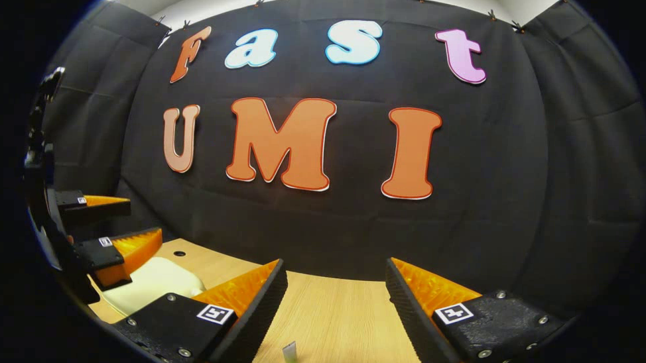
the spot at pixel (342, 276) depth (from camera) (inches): 26.3
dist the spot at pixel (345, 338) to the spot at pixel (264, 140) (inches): 25.9
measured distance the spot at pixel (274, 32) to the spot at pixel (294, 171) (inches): 22.3
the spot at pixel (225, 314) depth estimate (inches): 2.6
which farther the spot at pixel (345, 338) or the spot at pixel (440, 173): spot at pixel (440, 173)
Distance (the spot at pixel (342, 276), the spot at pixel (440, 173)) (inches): 19.0
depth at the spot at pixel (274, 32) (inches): 23.0
